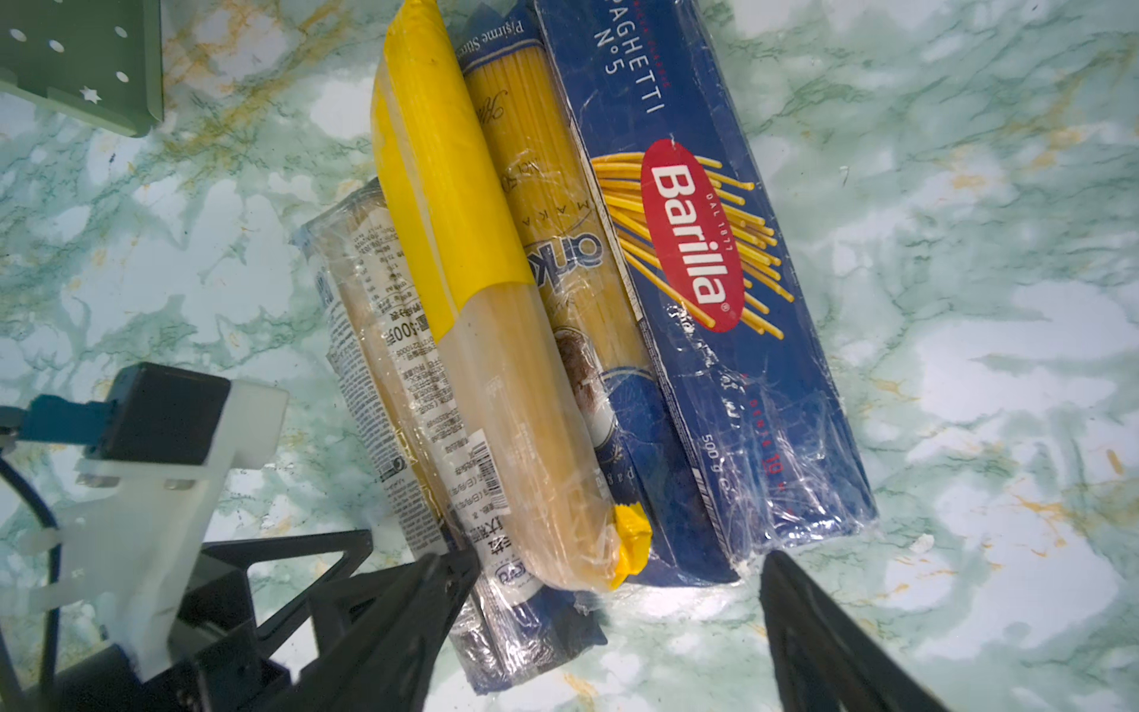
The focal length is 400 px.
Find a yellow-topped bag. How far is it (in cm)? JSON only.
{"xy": [449, 203], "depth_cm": 17.0}
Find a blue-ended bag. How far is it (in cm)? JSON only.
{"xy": [555, 203], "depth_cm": 19.3}
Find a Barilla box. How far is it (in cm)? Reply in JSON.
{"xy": [709, 258], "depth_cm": 16.7}
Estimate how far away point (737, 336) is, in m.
0.16
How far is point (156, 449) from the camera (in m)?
0.13
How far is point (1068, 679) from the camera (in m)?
0.17
